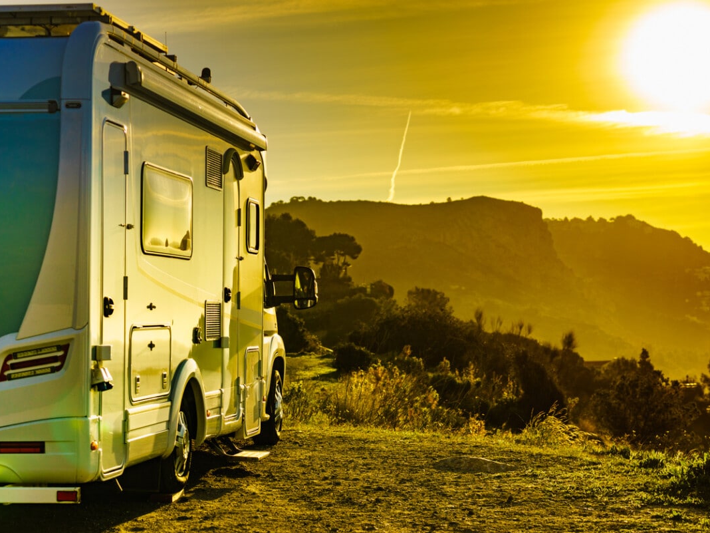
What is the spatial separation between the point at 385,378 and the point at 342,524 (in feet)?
31.1

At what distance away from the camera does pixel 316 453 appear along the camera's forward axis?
447 inches

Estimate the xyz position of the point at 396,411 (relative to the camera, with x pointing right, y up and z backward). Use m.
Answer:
(0.68, -2.39, -16.07)

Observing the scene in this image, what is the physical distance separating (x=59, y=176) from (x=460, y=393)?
19905 mm

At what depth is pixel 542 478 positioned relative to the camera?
9.90 metres

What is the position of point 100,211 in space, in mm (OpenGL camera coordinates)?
(-1724, 369, -6582)

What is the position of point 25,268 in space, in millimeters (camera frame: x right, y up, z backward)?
(-2149, -13, -6345)

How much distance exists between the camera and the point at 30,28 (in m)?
7.28

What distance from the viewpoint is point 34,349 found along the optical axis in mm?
6337

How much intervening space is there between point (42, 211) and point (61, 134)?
21.0 inches

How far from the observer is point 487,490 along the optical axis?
9.29 metres

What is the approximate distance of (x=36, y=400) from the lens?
635cm

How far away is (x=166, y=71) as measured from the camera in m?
8.08

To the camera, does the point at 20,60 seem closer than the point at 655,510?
Yes

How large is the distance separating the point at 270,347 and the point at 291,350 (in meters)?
26.6

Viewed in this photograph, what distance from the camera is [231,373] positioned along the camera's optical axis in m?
9.42

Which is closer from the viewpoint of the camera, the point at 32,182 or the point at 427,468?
the point at 32,182

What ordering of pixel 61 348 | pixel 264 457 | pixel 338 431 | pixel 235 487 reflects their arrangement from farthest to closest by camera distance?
pixel 338 431 → pixel 264 457 → pixel 235 487 → pixel 61 348

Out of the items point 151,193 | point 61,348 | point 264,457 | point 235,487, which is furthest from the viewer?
point 264,457

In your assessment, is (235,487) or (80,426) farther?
(235,487)

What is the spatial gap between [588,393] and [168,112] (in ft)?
163

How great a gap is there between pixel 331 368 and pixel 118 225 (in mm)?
24798

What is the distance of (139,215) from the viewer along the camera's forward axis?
7.33m
